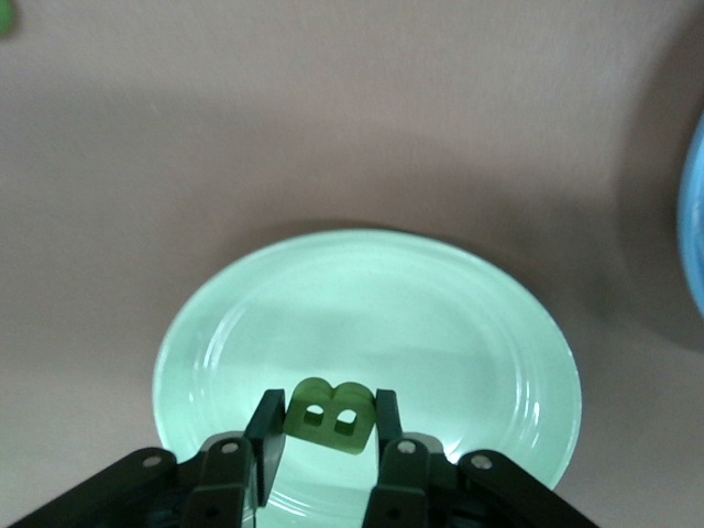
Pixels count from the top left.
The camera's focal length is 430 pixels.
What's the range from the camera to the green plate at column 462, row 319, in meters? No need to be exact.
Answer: 0.20 m.
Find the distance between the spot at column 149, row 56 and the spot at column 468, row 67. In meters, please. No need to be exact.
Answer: 0.12 m.
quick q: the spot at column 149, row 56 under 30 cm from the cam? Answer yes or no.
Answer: Yes.
